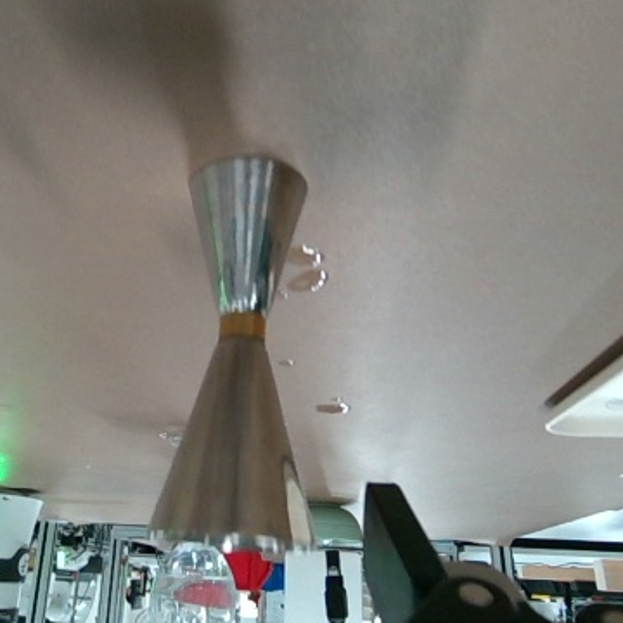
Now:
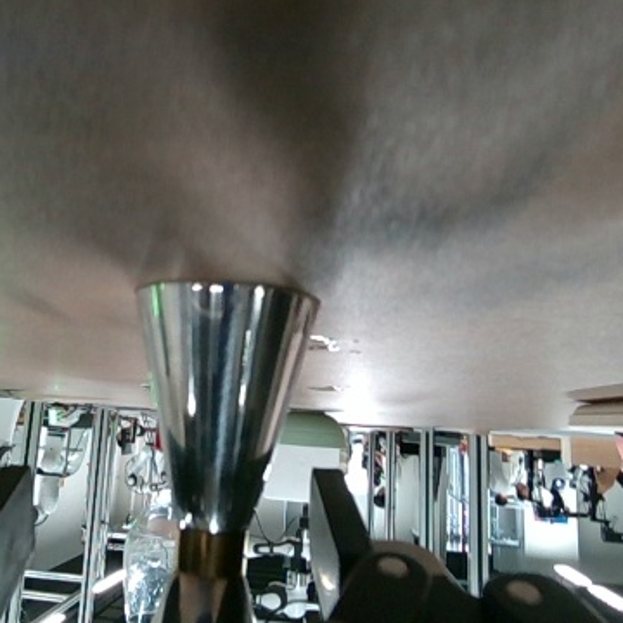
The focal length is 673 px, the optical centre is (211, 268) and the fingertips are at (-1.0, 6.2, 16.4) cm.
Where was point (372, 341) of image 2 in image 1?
[357, 258]
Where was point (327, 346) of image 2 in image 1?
[320, 273]
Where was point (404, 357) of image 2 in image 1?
[387, 294]
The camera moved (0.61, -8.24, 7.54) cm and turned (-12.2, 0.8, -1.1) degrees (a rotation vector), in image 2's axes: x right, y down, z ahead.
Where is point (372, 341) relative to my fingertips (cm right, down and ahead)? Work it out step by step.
Same point in image 1: (357, 258)
Lens distortion: small
Without the rotation = (357, 258) rotated by (12.2, -0.8, 1.1) degrees = (352, 115)
Disparity in y = 115 - 341 = -226 px
Pixels from centre = 115 - 268 = -153 px
Depth = (focal length * move down - pixels from centre * move ahead) / disparity = (673 * (-8.24) - (-153) * 7.54) / (-226) = (-5545.52 - (-1153.62)) / (-226) = -4391.9 / (-226) = 19.4 cm
Right of the camera = (x - centre x) * depth / focal length = (372 - 211) * 19.4 / 673 = 4.6 cm
Down from the camera = (y - centre y) * depth / focal length = (341 - 268) * 19.4 / 673 = 2.1 cm
Offset = (right, down, depth) - fingertips = (4.6, 2.1, 19.4) - (-1.0, 6.2, 16.4) = (5.6, -4.1, 3.0) cm
Would the fingertips close on that exact spot? no
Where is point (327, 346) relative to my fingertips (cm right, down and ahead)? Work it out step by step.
Same point in image 1: (320, 273)
Lens distortion: small
Without the rotation = (320, 273) rotated by (12.2, -0.8, 1.1) degrees = (314, 130)
Disparity in y = 130 - 346 = -216 px
Pixels from centre = 130 - 268 = -138 px
Depth = (focal length * move down - pixels from centre * move ahead) / disparity = (673 * (-8.24) - (-138) * 7.54) / (-216) = (-5545.52 - (-1040.52)) / (-216) = -4505 / (-216) = 20.9 cm
Right of the camera = (x - centre x) * depth / focal length = (327 - 211) * 20.9 / 673 = 3.6 cm
Down from the camera = (y - centre y) * depth / focal length = (346 - 268) * 20.9 / 673 = 2.4 cm
Offset = (right, down, depth) - fingertips = (3.6, 2.4, 20.9) - (-1.0, 6.2, 16.4) = (4.6, -3.8, 4.5) cm
Would the fingertips close on that exact spot? no
